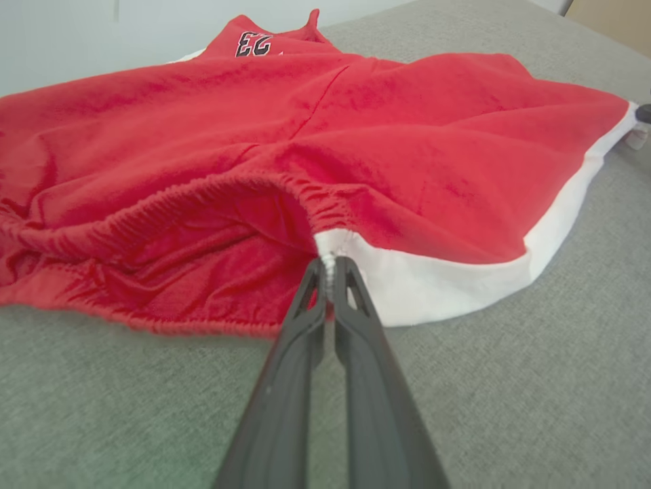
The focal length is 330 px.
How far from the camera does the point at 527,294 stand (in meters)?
0.145

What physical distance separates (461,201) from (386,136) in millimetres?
46

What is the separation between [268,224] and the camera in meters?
0.134

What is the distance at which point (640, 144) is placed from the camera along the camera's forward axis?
23.0 cm

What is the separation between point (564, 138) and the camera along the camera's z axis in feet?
0.632

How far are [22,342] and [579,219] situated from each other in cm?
26.1

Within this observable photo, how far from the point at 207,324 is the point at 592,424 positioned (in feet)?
0.490

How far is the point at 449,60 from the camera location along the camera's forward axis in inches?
8.22

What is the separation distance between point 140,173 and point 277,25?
37.0 centimetres

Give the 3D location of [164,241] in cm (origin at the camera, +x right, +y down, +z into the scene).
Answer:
(-6.4, -0.1, 13.2)

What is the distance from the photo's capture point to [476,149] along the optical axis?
165 mm

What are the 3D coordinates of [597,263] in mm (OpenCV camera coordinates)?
(138, 10, 161)

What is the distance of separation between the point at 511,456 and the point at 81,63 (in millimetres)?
439

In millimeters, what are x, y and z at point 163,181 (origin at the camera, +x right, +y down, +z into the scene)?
(-71, -27, 145)

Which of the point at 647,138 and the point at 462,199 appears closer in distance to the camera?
the point at 462,199

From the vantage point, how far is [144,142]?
174mm

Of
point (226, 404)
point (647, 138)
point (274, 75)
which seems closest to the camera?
point (226, 404)

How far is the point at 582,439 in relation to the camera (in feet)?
0.370

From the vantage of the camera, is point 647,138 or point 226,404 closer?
point 226,404

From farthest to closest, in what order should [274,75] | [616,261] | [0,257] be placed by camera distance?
1. [274,75]
2. [616,261]
3. [0,257]

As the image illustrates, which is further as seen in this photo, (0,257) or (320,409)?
(0,257)

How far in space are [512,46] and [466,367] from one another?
34.3cm

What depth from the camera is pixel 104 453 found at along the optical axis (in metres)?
0.092
